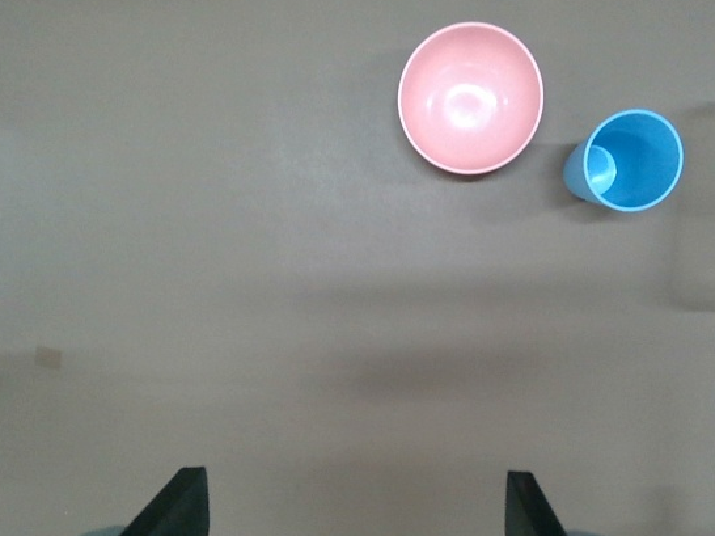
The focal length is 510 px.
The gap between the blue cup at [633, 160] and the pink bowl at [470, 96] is 0.037 metres.
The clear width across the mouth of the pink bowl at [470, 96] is 0.124 metres.
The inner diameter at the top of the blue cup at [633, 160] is 0.075 metres.
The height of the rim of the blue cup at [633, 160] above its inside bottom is 0.102 metres.
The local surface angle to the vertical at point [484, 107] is 78 degrees.
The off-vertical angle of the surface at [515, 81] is 40 degrees.
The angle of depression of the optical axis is 82 degrees.
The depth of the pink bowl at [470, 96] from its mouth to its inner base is 0.040 metres.
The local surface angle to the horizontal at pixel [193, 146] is 0 degrees.
